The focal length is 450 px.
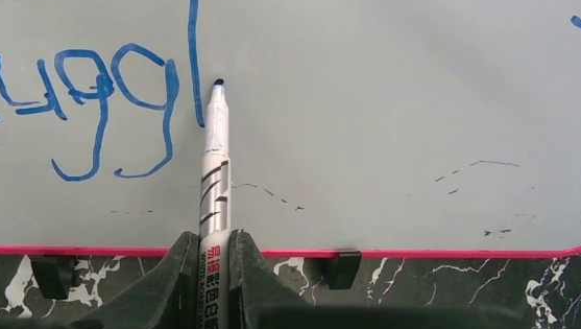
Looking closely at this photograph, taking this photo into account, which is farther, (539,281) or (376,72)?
(539,281)

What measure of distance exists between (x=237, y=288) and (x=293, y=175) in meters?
0.116

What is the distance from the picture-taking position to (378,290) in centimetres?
28.6

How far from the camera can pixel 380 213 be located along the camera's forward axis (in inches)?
9.19

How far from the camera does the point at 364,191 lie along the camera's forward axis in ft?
0.723

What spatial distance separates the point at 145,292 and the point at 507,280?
28.2 centimetres

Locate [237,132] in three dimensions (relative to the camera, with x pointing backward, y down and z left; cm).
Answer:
(-18.6, -1.3, 2.2)

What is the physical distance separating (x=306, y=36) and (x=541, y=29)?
0.083 metres

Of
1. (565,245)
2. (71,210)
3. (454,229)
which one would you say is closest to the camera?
(71,210)

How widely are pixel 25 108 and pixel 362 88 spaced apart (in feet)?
0.426

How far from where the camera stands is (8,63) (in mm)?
151

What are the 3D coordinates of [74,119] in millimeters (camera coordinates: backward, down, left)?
(-171, -18, 85)

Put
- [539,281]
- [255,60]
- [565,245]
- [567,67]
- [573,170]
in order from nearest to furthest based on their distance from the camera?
[255,60] < [567,67] < [573,170] < [565,245] < [539,281]

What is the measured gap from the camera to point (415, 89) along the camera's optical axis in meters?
0.182

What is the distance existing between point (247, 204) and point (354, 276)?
84 millimetres

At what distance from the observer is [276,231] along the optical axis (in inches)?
9.24

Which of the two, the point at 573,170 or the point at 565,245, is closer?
the point at 573,170

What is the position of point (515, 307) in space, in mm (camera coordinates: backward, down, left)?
(-307, 94, -146)

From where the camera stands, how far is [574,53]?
18.0 cm

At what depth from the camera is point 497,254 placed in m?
0.271

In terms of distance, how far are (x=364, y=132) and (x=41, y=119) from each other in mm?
131

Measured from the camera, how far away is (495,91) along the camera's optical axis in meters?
0.188

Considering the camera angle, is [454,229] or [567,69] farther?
[454,229]
